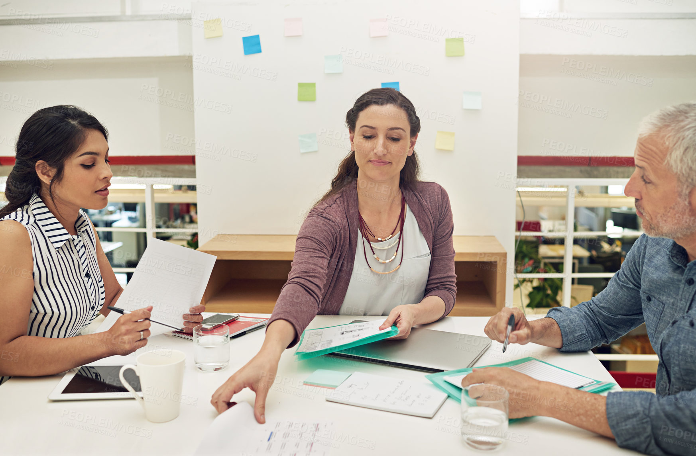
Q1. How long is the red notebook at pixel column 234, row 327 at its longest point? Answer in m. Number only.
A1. 0.24

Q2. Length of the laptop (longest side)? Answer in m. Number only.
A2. 0.36

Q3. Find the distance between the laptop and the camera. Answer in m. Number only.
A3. 1.53

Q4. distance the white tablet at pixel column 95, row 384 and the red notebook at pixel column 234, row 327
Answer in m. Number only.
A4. 0.40

